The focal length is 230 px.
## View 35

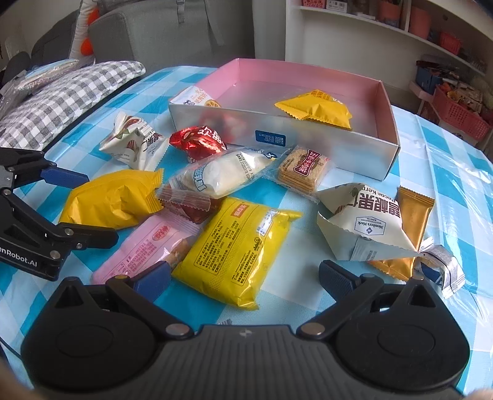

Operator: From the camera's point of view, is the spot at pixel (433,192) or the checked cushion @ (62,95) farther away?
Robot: checked cushion @ (62,95)
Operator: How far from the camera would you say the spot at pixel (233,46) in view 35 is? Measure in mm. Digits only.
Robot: 809
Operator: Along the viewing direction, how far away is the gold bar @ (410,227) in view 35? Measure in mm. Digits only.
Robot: 159
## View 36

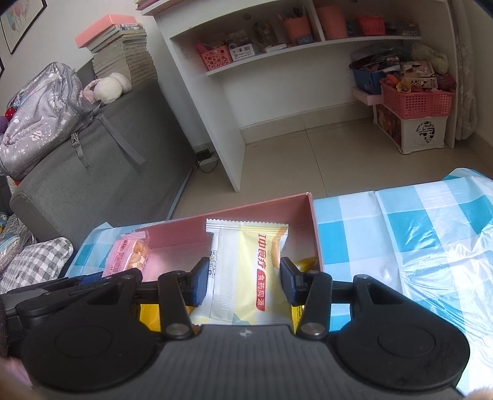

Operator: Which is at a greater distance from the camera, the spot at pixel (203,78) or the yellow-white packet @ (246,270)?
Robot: spot at pixel (203,78)
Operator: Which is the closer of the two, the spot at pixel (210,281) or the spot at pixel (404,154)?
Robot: spot at pixel (210,281)
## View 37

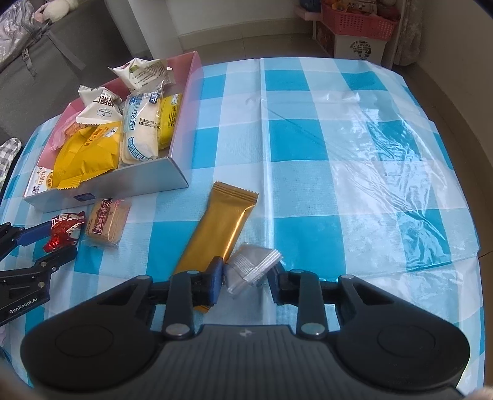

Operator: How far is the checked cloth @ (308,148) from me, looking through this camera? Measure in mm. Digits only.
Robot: 213
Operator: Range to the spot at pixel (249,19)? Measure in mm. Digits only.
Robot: 879
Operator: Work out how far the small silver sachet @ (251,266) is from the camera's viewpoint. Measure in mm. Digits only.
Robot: 129
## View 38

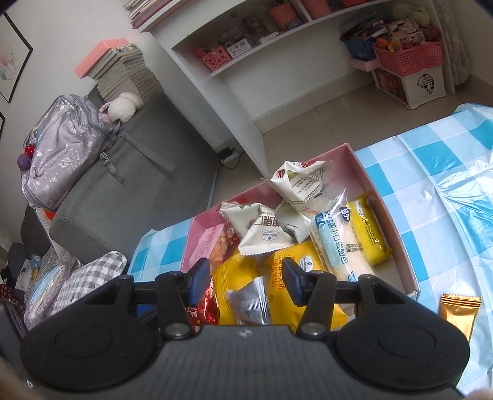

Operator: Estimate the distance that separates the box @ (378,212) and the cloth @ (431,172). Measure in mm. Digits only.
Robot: 107
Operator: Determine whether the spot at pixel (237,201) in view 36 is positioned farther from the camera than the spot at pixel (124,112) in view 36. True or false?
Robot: true
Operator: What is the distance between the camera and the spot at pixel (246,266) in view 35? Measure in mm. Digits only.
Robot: 136
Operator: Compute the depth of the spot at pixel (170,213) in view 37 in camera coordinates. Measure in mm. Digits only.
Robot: 204
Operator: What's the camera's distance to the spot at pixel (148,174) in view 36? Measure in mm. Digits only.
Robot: 777
